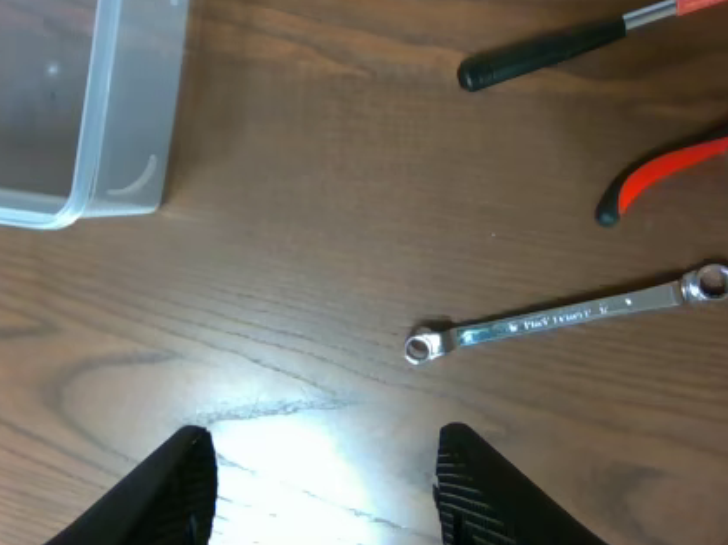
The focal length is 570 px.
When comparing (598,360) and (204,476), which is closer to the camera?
(204,476)

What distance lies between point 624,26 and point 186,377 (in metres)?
0.304

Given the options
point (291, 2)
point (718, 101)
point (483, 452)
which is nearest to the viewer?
point (483, 452)

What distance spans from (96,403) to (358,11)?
0.282 metres

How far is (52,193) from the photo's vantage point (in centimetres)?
33.8

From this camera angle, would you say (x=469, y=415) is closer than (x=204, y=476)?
No

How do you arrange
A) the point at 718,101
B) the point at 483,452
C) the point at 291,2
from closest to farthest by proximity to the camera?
the point at 483,452
the point at 718,101
the point at 291,2

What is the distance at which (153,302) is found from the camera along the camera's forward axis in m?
0.333

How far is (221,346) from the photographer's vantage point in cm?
32.9

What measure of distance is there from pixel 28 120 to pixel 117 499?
1.154 ft

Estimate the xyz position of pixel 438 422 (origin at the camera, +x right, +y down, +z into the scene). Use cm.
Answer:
(4.0, 8.2, 31.5)

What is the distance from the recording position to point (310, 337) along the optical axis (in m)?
0.322

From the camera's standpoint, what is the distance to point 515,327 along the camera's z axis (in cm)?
30.5

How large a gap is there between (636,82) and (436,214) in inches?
4.68

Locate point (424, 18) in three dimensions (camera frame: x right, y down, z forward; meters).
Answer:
(0.032, -0.138, 0.306)

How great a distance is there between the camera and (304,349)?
32.3cm

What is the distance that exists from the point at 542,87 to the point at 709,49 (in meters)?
0.079

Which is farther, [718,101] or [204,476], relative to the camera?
[718,101]

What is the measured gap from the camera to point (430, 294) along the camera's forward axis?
0.312 m

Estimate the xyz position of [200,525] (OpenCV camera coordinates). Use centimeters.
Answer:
(-2.6, 4.1, 8.9)

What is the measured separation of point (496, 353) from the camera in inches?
12.19

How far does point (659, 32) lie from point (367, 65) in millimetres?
147

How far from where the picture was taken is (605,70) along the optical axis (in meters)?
0.296
